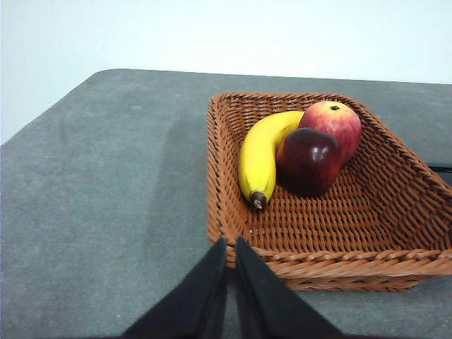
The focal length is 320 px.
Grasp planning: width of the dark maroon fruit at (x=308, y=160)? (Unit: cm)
6.3cm or so.
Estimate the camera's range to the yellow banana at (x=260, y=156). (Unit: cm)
31.4cm from the camera.
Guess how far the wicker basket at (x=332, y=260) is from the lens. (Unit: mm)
192mm, roughly.
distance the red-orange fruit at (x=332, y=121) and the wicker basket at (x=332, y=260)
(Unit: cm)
Around 18.4cm, point to point.
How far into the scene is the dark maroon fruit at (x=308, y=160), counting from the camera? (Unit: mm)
299mm from the camera.
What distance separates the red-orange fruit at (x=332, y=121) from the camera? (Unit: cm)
It's about 33.6cm away.
